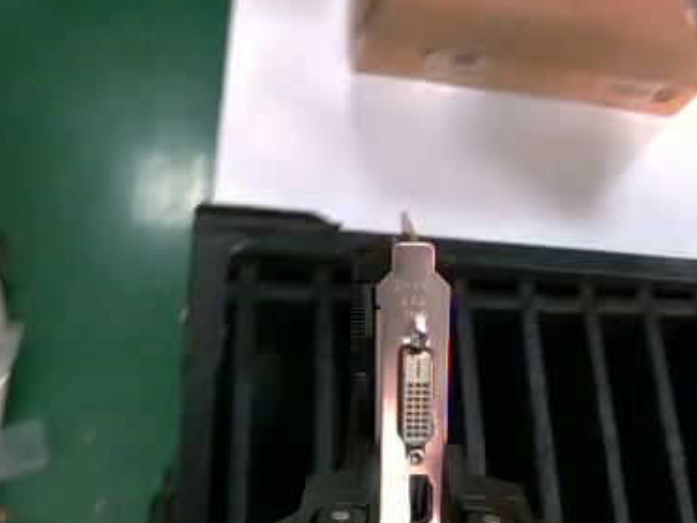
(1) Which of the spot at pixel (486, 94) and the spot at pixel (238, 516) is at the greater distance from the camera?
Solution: The spot at pixel (486, 94).
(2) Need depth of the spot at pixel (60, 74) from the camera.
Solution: 127.5 cm.
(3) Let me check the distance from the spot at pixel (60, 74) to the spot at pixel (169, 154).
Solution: 24.1 cm.
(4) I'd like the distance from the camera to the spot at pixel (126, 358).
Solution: 114.2 cm.
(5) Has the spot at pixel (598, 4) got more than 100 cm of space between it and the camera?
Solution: Nope.
